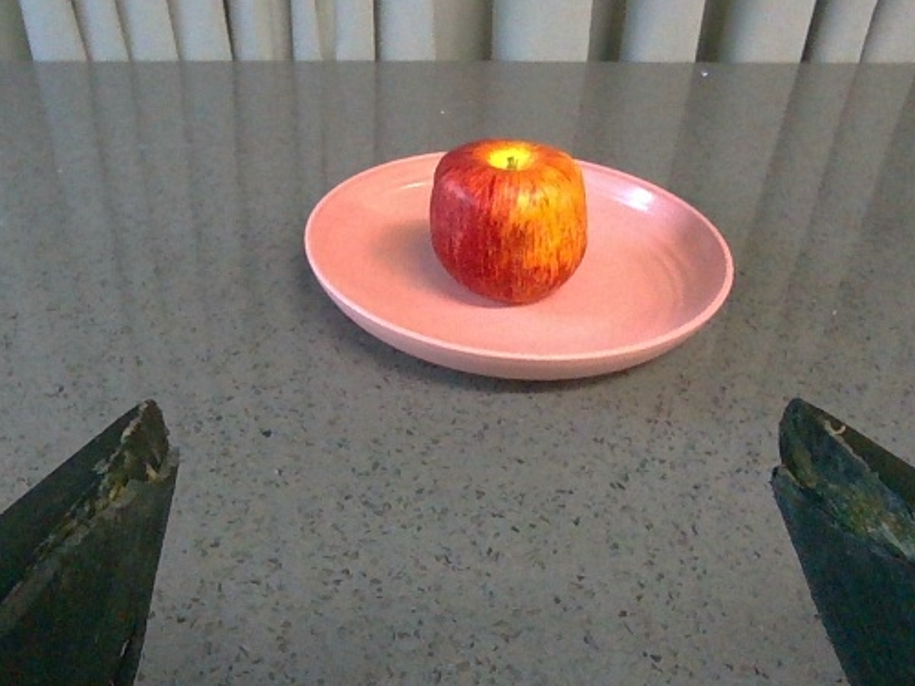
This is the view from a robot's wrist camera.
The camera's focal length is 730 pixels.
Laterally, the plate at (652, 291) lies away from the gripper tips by 11.2 cm to the right.
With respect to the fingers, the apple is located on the right.
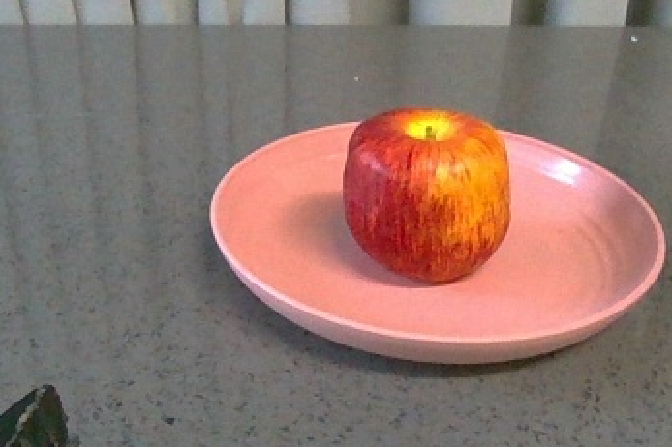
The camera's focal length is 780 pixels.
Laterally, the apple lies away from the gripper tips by 3.8 cm to the right.
